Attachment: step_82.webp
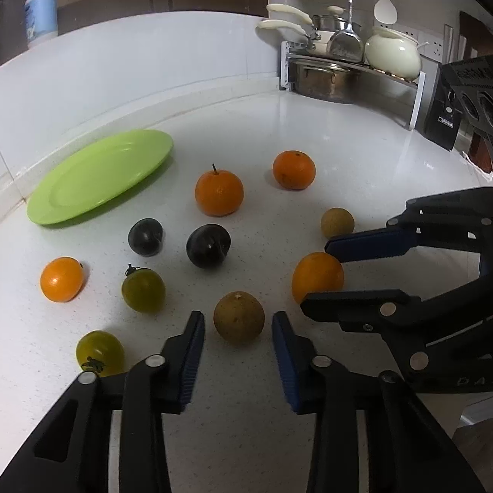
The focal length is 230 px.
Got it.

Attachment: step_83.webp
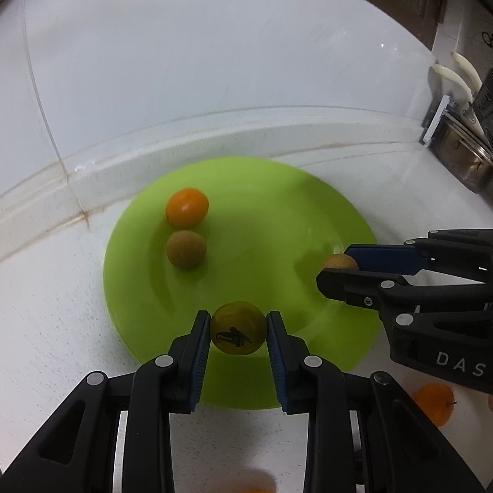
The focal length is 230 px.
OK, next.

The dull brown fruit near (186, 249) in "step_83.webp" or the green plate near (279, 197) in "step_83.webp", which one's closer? the dull brown fruit
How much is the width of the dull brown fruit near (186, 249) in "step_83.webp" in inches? Looks like 1.1 in.
